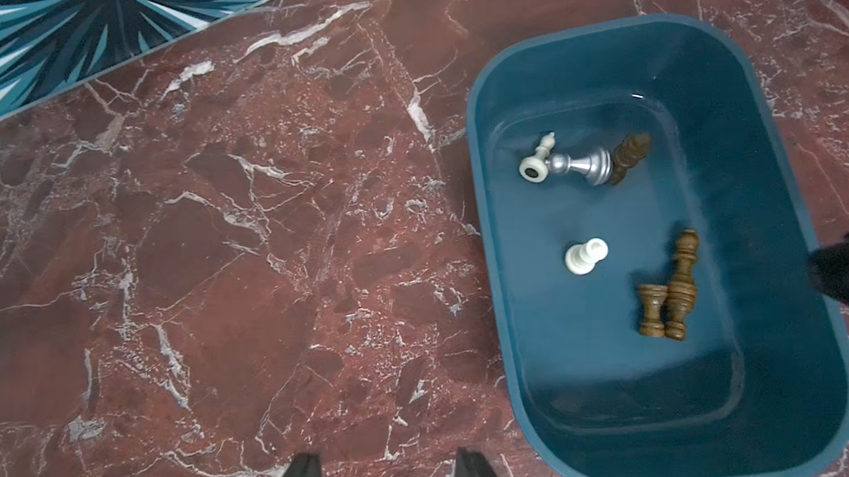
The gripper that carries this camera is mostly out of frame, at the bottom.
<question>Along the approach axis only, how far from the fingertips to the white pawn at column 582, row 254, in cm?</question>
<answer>18 centimeters.</answer>
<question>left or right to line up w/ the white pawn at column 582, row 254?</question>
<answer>Right.</answer>
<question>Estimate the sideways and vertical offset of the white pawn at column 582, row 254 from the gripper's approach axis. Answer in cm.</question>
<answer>13 centimeters to the right, 5 centimeters down.</answer>
